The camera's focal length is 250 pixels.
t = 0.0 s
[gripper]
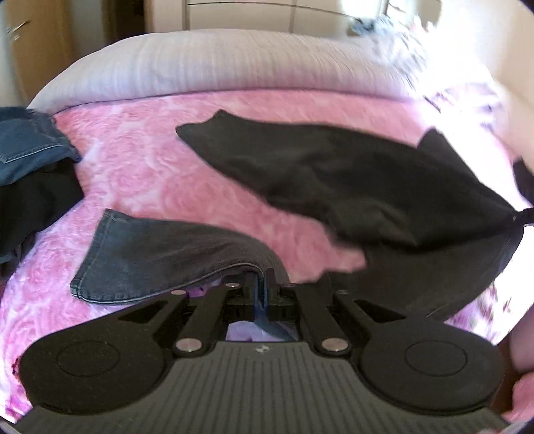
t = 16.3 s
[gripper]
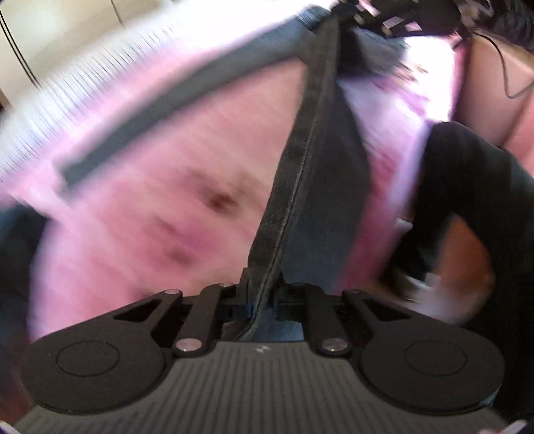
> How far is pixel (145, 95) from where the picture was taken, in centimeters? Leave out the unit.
50.6
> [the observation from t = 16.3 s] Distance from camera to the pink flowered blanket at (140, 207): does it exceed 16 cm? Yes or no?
yes
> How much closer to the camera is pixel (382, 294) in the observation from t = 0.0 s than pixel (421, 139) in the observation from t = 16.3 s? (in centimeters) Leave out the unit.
4.3
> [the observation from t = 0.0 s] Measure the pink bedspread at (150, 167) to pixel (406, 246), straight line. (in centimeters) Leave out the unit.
42.6
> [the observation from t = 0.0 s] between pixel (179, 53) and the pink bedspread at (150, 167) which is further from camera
pixel (179, 53)
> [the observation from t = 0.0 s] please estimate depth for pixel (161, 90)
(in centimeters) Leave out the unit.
58.6
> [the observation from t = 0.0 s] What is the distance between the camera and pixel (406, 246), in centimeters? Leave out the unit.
29.4
